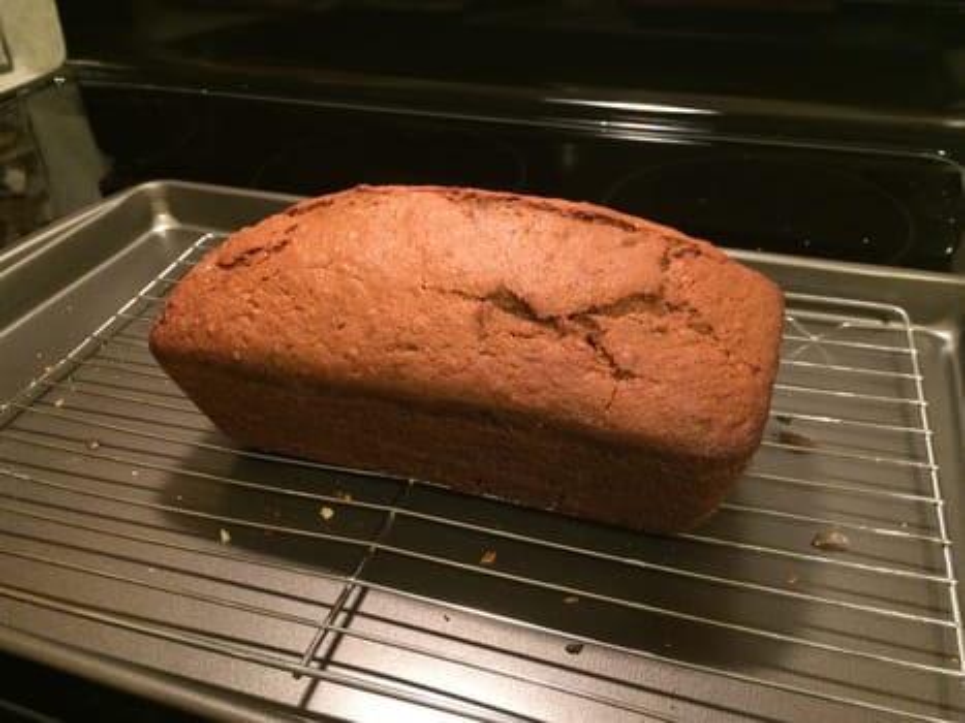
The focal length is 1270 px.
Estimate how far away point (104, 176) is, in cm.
73.9
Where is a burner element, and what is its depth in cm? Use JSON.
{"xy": [771, 207], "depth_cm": 67.3}
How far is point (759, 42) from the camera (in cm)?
67.7
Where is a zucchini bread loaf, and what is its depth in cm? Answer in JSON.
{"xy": [486, 348], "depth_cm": 50.4}
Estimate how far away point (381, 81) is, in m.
0.76
